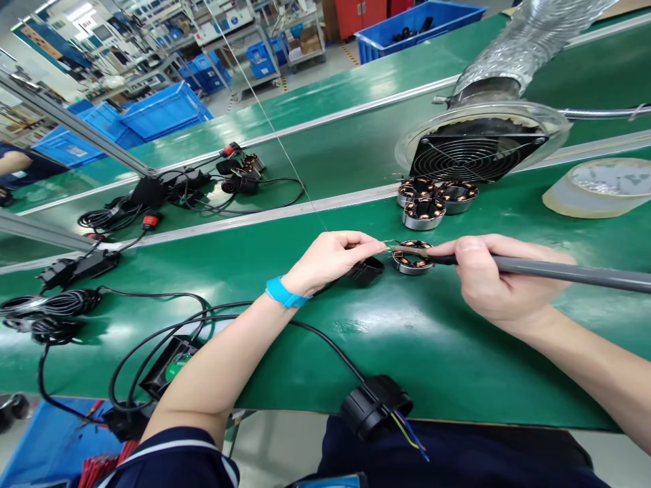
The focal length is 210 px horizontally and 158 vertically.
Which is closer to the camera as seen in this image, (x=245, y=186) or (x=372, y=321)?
(x=372, y=321)

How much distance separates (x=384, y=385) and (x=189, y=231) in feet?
1.754

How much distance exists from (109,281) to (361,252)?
631mm

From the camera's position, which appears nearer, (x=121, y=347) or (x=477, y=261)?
(x=477, y=261)

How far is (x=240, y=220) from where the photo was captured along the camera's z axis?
1.579ft

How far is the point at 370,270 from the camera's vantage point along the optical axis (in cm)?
29.1

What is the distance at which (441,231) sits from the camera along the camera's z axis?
1.175ft

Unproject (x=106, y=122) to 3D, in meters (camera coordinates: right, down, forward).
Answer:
(-1.280, -0.945, 1.098)

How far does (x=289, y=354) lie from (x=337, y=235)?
0.760 ft

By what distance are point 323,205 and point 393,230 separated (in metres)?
0.153

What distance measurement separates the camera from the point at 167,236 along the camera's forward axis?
0.502 m

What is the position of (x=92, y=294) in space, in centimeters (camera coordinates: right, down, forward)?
(-53.9, 15.3, 43.1)

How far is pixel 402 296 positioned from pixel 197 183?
2.142 ft

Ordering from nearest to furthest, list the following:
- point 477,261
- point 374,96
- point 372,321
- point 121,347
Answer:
1. point 477,261
2. point 372,321
3. point 121,347
4. point 374,96

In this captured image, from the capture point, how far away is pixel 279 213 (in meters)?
0.459

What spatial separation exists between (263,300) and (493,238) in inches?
8.98

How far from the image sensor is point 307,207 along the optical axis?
447 millimetres

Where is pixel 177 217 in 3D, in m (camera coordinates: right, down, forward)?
(-0.419, -0.102, 0.559)

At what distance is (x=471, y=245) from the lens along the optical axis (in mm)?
175

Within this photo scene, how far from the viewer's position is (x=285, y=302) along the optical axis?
23.4cm

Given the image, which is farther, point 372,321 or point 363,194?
point 363,194

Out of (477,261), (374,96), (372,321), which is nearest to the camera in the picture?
(477,261)

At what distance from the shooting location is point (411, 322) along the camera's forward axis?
0.946 feet
